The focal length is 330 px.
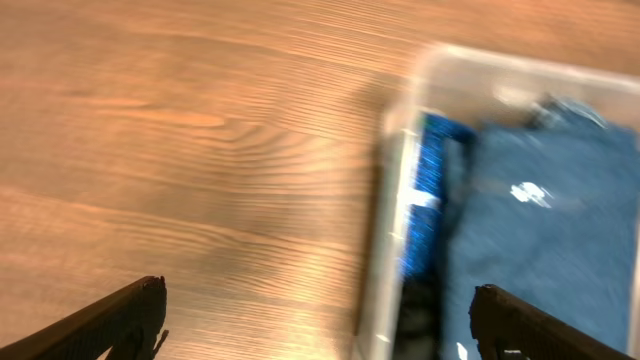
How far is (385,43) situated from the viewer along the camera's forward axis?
39.0 centimetres

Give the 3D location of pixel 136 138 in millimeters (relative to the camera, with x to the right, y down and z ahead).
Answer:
(-207, -47, 360)

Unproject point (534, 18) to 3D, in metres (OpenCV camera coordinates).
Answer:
(0.271, -0.206, 0.408)

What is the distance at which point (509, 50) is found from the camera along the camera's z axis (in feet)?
1.328

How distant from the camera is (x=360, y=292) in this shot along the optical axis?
1.267ft

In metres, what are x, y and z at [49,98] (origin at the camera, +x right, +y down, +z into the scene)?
(-0.297, -0.090, 0.351)

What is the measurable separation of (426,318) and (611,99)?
0.251 meters

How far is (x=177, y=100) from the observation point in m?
0.365

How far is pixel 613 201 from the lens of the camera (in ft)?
0.932

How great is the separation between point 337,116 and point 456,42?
176 mm

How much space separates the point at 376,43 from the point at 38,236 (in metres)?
0.438

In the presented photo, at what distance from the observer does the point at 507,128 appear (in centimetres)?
27.9

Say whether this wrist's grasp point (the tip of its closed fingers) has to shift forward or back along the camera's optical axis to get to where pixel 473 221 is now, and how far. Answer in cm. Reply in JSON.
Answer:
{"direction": "forward", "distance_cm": 19.3}

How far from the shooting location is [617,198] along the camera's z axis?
28.5 centimetres

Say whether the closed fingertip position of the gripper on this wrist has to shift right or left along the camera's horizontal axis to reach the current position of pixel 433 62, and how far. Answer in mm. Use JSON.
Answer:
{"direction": "right", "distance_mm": 90}

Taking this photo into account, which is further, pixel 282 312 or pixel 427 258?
pixel 282 312

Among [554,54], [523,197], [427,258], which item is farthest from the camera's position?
[554,54]

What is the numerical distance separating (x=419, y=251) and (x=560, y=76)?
198mm

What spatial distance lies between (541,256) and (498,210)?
0.058 metres

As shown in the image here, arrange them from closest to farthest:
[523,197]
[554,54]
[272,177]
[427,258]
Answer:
[523,197], [427,258], [272,177], [554,54]

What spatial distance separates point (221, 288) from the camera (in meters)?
0.370

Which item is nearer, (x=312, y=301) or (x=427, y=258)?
(x=427, y=258)

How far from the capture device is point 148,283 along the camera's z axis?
0.087m

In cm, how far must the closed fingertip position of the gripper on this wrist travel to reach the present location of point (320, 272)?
29.6

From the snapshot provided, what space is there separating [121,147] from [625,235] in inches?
20.20

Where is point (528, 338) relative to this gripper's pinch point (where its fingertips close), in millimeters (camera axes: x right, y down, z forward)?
(47, 1, -24)

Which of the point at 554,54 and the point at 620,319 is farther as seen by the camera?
the point at 554,54
